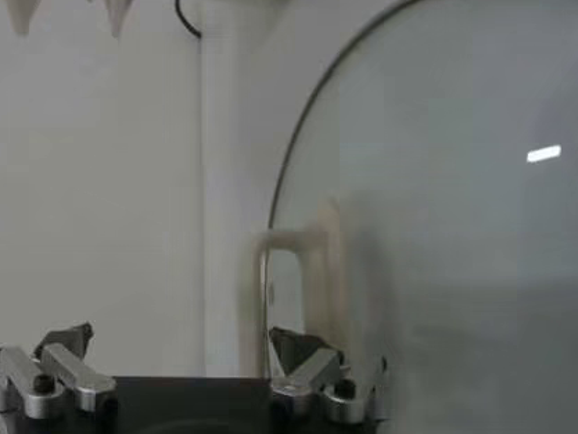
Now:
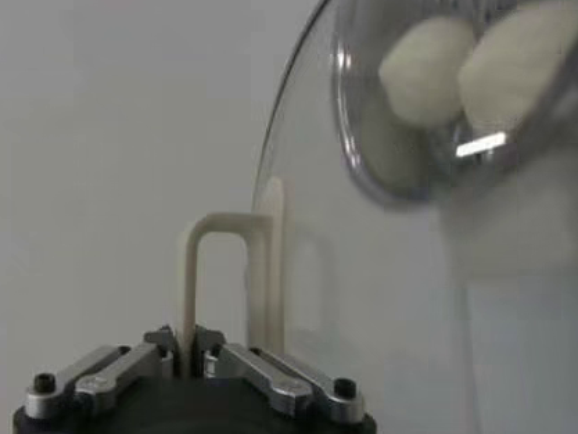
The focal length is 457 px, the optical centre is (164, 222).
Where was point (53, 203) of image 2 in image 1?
out of view
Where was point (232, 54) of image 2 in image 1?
out of view
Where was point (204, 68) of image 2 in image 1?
out of view
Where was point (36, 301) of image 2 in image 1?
out of view
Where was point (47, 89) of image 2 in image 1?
out of view
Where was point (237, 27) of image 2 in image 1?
out of view
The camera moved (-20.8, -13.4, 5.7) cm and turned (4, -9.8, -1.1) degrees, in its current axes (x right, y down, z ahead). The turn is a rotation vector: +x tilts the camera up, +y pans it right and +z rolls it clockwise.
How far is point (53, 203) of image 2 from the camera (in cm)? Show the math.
In image 1: out of view, so can't triangulate
Depth by eye ~ 57.8 cm
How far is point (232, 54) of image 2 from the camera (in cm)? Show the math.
In image 1: out of view, so can't triangulate
Depth by eye ~ 61.1 cm
